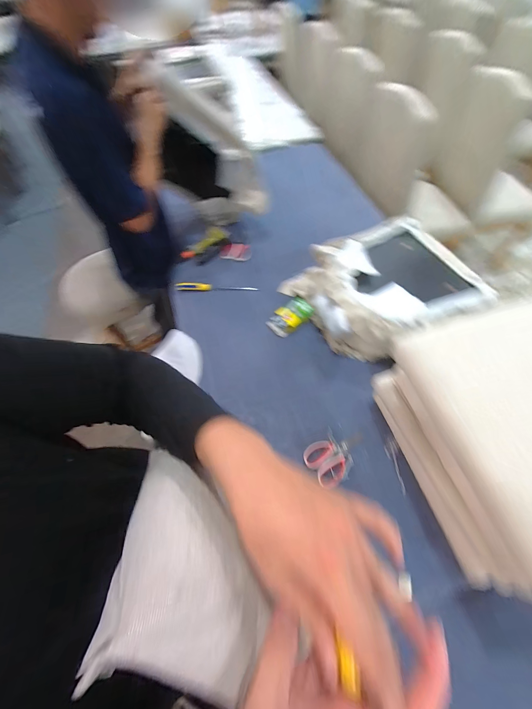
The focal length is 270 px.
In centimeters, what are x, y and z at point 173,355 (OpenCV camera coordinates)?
(-15.5, 0.2, 44.4)

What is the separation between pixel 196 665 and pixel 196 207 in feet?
4.535

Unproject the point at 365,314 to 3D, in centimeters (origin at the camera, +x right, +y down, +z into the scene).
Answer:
(28.9, -11.6, 77.4)

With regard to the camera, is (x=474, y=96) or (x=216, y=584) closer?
(x=216, y=584)

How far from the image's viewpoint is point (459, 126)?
49.92 inches

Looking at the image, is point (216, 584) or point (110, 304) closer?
point (216, 584)

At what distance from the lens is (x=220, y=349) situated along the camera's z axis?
0.972 m

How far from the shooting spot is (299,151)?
4.447 ft

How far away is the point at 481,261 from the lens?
2.014 metres

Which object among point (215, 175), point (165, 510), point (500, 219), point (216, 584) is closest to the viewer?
point (216, 584)

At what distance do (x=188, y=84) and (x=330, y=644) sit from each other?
82.18 inches

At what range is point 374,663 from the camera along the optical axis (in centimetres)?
15.9

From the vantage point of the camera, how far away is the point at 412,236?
921 mm

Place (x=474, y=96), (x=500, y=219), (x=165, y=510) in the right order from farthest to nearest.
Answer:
(x=500, y=219) > (x=474, y=96) > (x=165, y=510)

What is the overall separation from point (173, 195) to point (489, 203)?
1692mm

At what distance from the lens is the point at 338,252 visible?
915mm

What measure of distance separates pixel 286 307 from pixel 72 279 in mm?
1196

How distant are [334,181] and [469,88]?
24.73 inches

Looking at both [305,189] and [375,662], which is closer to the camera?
[375,662]

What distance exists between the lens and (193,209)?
122.7cm

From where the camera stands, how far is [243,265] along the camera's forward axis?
108.8 cm

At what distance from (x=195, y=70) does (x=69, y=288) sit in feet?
4.496

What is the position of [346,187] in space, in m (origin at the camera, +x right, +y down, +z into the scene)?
(0.400, -0.834, 1.323)
